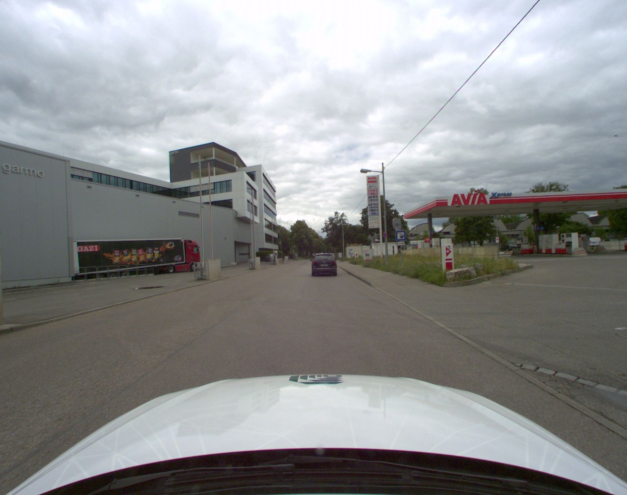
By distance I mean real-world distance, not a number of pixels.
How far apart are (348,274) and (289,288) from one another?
32.6 feet

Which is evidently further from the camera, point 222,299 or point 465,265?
point 465,265

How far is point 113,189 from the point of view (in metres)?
34.5

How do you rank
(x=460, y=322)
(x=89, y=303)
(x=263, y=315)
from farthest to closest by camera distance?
1. (x=89, y=303)
2. (x=263, y=315)
3. (x=460, y=322)

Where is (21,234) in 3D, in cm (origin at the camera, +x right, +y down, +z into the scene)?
(-2012, -87, 2206)

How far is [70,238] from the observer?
25.1 metres

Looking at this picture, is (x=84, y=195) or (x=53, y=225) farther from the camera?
(x=84, y=195)

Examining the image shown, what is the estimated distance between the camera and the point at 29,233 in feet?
74.2

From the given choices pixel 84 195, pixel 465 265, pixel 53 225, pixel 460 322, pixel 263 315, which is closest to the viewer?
pixel 460 322

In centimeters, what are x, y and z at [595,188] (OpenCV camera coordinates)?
(2363, -484, 2729)

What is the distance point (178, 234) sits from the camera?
42.9 meters

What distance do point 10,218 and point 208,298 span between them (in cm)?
1993

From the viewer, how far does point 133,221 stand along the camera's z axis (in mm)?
36581

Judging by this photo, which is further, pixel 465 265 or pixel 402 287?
pixel 465 265

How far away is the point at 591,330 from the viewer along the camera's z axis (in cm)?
554

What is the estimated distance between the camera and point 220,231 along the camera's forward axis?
168ft

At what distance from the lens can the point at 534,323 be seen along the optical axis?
20.4ft

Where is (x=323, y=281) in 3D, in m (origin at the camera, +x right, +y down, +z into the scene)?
(0.54, 1.87, 17.56)

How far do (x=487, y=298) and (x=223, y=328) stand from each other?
7.36 m

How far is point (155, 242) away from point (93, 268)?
7.17 m

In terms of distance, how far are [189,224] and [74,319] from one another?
38.5 m

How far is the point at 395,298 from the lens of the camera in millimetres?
10307

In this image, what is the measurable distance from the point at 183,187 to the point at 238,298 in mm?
56161
